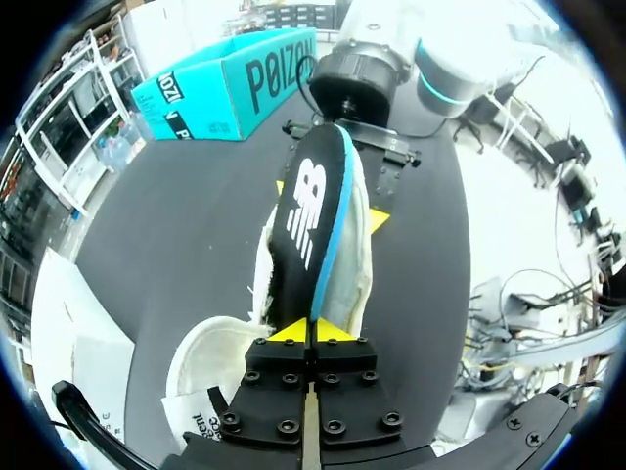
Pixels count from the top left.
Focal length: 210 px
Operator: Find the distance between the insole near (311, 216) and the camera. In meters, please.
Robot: 0.122
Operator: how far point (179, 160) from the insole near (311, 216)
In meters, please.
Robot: 0.342
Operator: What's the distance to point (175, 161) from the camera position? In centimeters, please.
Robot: 30.7
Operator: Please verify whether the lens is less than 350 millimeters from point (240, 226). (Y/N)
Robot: Y
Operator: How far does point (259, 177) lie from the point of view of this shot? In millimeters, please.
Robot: 277
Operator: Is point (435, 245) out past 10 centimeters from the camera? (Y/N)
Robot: Y
